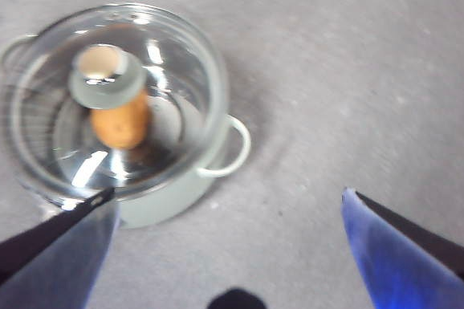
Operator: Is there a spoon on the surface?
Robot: No, there is no spoon on the surface.
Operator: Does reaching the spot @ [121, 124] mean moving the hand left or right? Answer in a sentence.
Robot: To line up with the spot @ [121, 124], the gripper must shift left.
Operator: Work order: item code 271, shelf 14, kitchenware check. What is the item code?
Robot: 271
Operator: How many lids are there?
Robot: One lid.
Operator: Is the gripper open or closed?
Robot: The gripper is open.
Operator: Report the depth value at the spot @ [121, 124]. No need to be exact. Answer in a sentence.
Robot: The spot @ [121, 124] sits 407 mm from the camera.
